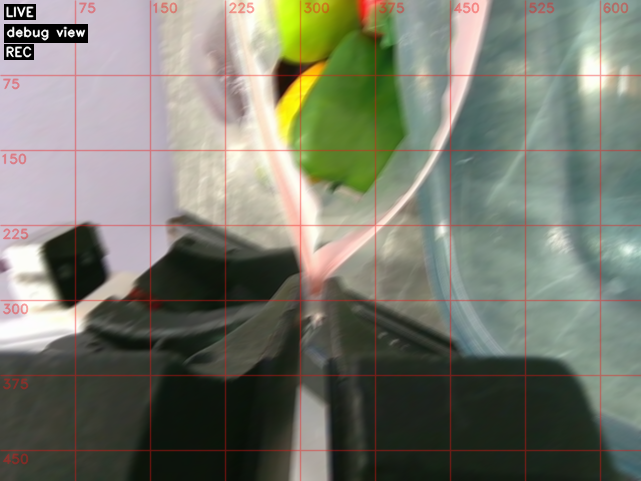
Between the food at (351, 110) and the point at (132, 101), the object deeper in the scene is the point at (132, 101).
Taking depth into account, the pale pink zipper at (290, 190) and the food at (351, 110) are 9.2 cm apart.
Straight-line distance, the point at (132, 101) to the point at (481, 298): 65.2 cm.
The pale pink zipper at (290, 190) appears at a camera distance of 14.5 cm.
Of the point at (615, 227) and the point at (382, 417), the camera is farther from the point at (615, 227).
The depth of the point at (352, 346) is 8.3 cm.
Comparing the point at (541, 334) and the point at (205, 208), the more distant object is the point at (205, 208).
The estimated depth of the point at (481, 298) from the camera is 26.3 cm.
